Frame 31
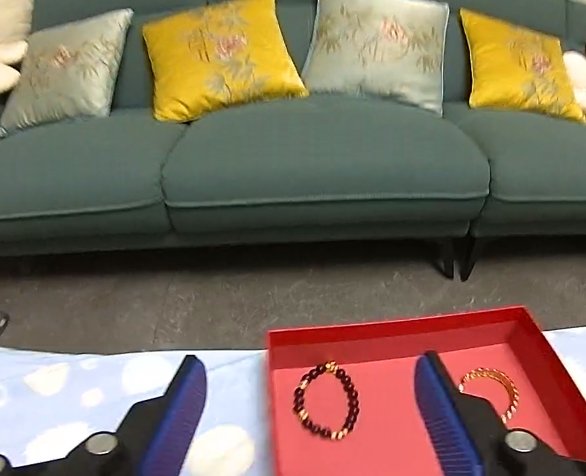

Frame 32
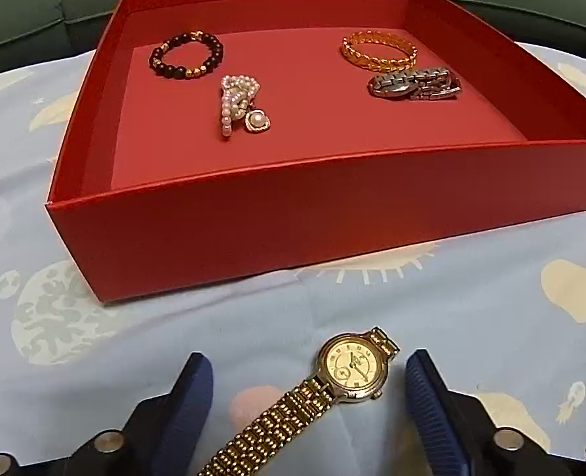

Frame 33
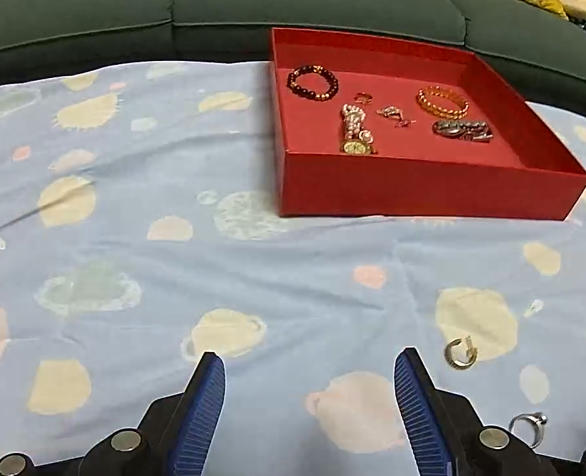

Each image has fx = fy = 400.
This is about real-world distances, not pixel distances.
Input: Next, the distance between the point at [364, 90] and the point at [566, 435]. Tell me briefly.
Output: Looks like 14.1 inches.
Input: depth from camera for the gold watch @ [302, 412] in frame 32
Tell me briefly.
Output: Maybe 4.4 inches.
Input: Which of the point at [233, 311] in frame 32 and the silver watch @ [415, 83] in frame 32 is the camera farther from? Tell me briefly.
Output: the silver watch @ [415, 83] in frame 32
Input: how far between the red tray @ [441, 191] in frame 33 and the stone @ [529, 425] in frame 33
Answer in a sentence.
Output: My estimate is 6.1 inches.
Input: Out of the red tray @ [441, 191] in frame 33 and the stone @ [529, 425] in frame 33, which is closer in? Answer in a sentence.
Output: The stone is the nearer one.
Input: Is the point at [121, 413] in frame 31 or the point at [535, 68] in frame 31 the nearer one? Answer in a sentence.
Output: The point at [121, 413] in frame 31 is the nearer one.
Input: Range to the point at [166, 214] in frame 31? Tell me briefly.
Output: Close to 32.2 inches.
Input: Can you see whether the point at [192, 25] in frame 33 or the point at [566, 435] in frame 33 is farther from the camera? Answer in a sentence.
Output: The point at [192, 25] in frame 33 is further.
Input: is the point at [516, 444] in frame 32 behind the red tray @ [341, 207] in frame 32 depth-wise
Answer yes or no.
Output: No.
